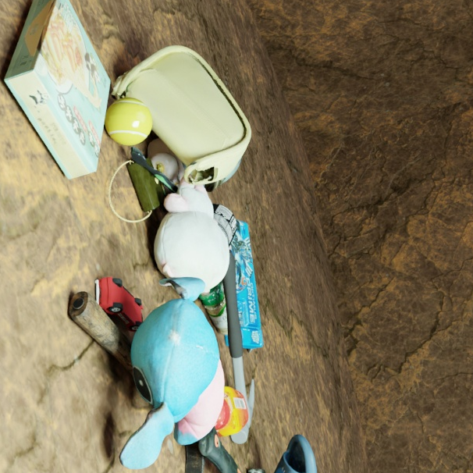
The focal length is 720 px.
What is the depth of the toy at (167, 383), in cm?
80.2
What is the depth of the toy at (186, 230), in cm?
105.4
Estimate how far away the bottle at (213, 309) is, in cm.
121.1
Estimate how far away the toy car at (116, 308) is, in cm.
84.4
